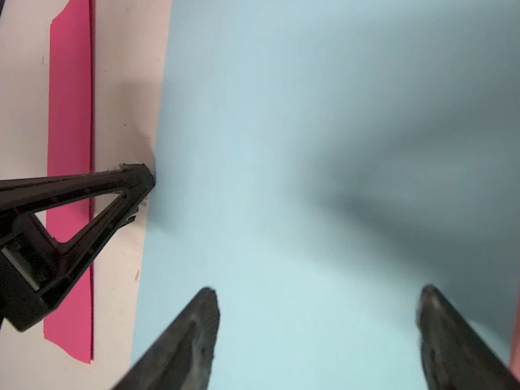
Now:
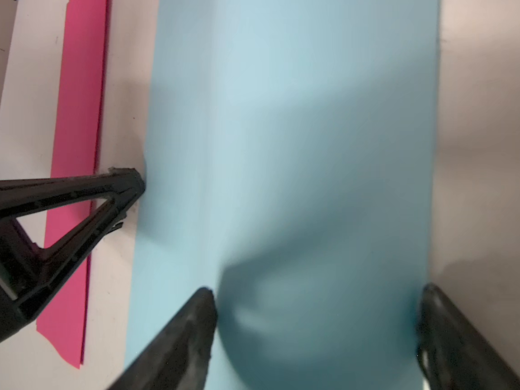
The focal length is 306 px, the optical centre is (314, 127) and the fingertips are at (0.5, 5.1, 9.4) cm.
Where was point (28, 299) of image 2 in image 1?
[50, 290]
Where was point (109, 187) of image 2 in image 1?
[121, 182]
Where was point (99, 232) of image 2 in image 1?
[112, 226]
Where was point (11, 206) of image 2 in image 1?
[29, 202]
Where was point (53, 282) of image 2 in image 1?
[72, 273]
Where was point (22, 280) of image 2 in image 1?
[44, 271]
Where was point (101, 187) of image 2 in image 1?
[113, 183]
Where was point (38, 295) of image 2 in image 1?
[59, 286]
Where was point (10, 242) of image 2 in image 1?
[30, 236]
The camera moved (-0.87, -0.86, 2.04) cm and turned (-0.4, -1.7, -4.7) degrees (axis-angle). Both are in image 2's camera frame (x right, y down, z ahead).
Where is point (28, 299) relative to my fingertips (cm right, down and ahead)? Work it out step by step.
In image 1: (50, 290)
Lens distortion: small
Without the rotation = (50, 290) rotated by (0.4, 1.7, 4.7) degrees = (54, 262)
Disparity in y = 262 - 299 = -37 px
Pixels from centre = 262 - 127 = 135 px
Depth = (focal length * move down - pixels from centre * move ahead) / disparity = (306 * (-0.86) - 135 * 2.04) / (-37) = (-263.16 - 275.4) / (-37) = -538.56 / (-37) = 14.6 cm
Right of the camera: about -13.7 cm
Down from the camera: about 7.7 cm
Offset = (right, down, depth) - fingertips = (-13.7, 7.7, 14.6) - (0.5, 5.1, 9.4) = (-14.2, 2.6, 5.2) cm
If I closed now, would that point be between the fingertips? no
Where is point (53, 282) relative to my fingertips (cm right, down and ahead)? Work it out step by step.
In image 1: (72, 273)
Lens distortion: small
Without the rotation = (72, 273) rotated by (0.4, 1.7, 4.7) degrees = (76, 248)
Disparity in y = 248 - 282 = -34 px
Pixels from centre = 248 - 127 = 121 px
Depth = (focal length * move down - pixels from centre * move ahead) / disparity = (306 * (-0.86) - 121 * 2.04) / (-34) = (-263.16 - 246.84) / (-34) = -510 / (-34) = 15.0 cm
Right of the camera: about -12.9 cm
Down from the camera: about 7.1 cm
Offset = (right, down, depth) - fingertips = (-12.9, 7.1, 15.0) - (0.5, 5.1, 9.4) = (-13.4, 2.0, 5.6) cm
If I closed now, would that point be between the fingertips? no
